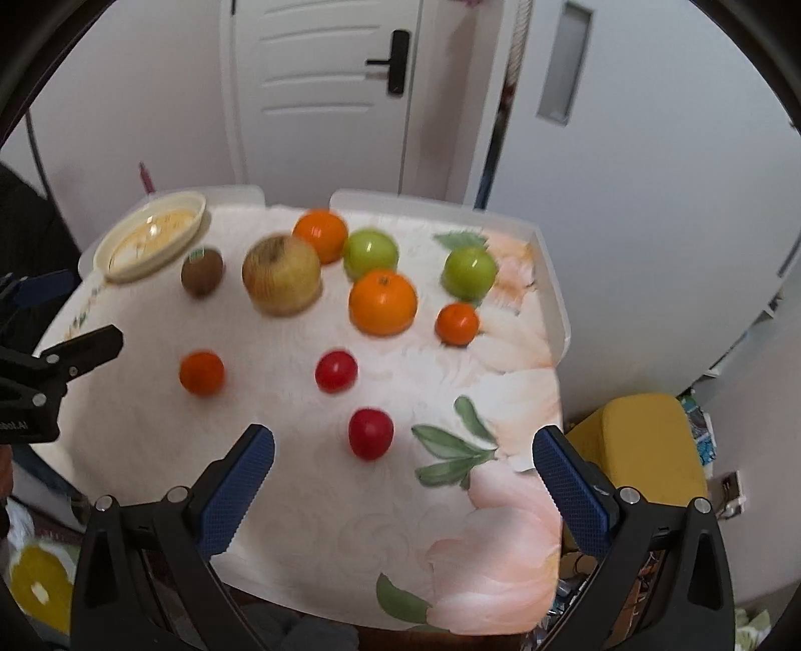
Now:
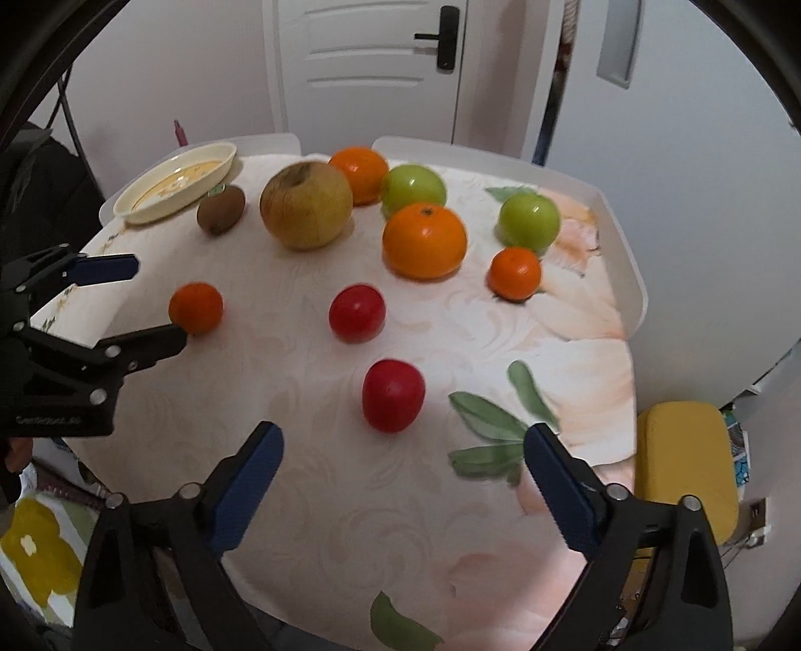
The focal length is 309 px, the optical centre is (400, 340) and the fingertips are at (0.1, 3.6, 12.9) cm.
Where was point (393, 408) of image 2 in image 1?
[372, 443]
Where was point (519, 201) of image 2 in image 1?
[461, 255]
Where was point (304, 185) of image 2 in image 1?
[281, 261]
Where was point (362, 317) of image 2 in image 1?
[340, 375]
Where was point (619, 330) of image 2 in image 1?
[548, 359]
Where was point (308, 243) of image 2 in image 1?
[287, 309]
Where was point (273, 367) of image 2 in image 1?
[275, 418]
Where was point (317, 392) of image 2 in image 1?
[313, 435]
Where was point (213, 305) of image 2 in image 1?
[217, 370]
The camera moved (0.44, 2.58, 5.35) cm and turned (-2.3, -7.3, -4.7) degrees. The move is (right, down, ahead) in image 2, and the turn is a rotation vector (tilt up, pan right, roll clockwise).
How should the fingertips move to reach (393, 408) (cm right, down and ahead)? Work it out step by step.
Same point in image 1: (372, 443)
Lens distortion: too large to triangulate
Depth by eye: about 13.1 cm
Right of the camera = (x - centre x) * depth / focal length = (393 - 400) * 13.1 / 309 = -0.3 cm
Down from the camera = (y - centre y) * depth / focal length = (408 - 340) * 13.1 / 309 = 2.9 cm
From the fingertips = (right, down, depth) - fingertips = (-0.3, 2.9, 13.1) - (0.1, 3.6, 12.9) = (-0.4, -0.7, 0.2) cm
Between the fingers? yes
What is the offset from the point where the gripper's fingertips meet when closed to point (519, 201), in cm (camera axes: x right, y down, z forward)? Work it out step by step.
Same point in image 1: (461, 255)
Lens distortion: too large to triangulate
Depth by eye: about 20.6 cm
Right of the camera: about 9.1 cm
Down from the camera: about -10.7 cm
From the fingertips = (right, down, depth) - fingertips = (9.1, -10.7, 20.6) - (0.1, 3.6, 12.9) = (9.0, -14.3, 7.7) cm
Between the fingers? no
